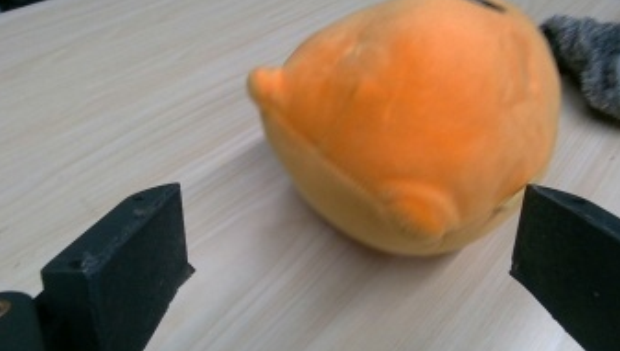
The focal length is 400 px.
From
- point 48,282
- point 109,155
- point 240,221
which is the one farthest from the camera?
point 109,155

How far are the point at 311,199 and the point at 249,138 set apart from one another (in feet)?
0.32

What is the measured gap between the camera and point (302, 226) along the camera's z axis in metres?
0.21

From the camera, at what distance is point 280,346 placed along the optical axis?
17.1 cm

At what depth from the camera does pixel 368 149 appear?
5.66 inches

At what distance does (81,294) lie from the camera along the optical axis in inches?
2.41

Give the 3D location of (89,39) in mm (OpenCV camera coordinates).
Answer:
(-188, -116, 339)

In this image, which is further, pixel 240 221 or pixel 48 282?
pixel 240 221

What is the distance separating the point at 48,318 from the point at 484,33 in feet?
0.51

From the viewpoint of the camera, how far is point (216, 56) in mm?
326

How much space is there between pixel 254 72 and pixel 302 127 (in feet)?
0.11

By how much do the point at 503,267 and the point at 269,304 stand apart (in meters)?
0.12

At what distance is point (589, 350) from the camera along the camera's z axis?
77mm

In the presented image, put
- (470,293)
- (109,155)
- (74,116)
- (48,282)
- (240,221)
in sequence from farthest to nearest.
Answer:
1. (74,116)
2. (109,155)
3. (240,221)
4. (470,293)
5. (48,282)

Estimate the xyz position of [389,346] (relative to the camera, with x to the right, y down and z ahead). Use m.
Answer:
(0.034, 0.074, 0.172)

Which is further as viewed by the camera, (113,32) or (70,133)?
(113,32)

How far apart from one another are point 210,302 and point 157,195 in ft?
0.37

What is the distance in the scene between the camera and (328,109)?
0.498ft

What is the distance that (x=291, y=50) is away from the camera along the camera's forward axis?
334 mm

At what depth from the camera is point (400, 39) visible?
0.14 meters

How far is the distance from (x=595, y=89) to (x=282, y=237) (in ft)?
0.77

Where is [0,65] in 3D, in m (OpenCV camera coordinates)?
(-0.242, -0.086, 0.311)

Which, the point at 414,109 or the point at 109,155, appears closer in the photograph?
the point at 414,109
